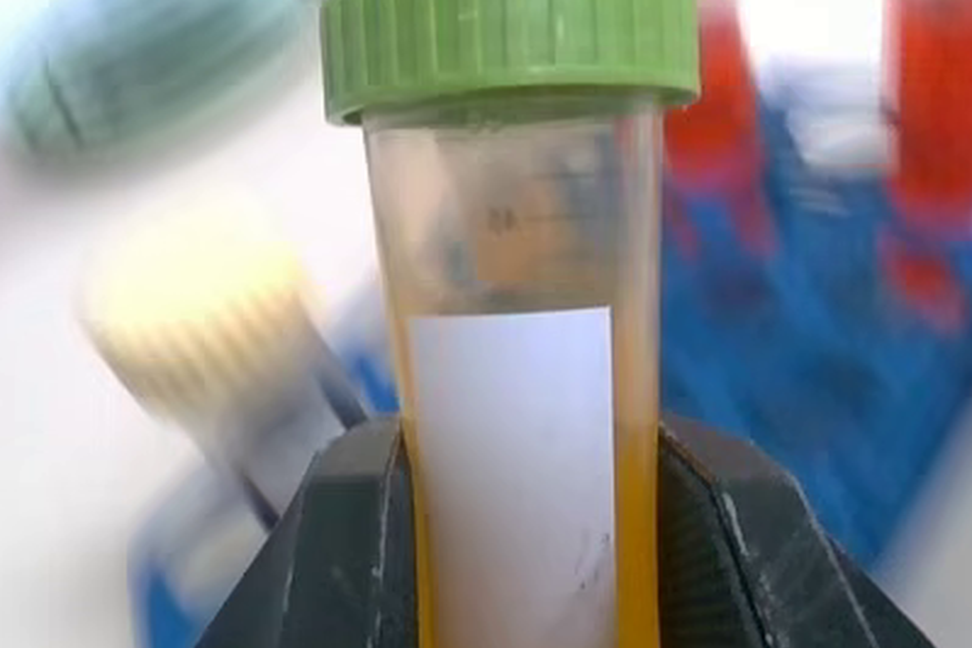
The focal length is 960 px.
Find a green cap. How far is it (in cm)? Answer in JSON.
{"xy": [522, 10], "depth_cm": 7.2}
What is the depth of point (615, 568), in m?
0.08
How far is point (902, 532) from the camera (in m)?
0.20
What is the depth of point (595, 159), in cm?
7.8
